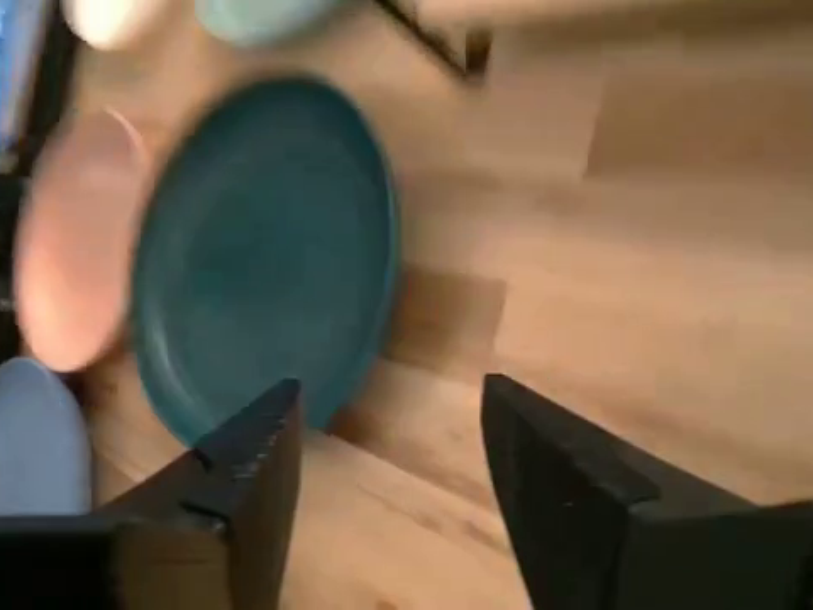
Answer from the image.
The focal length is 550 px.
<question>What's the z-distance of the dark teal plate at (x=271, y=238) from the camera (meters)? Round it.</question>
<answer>0.31 m</answer>
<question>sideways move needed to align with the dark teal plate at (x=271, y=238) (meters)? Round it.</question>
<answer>left 0.05 m</answer>
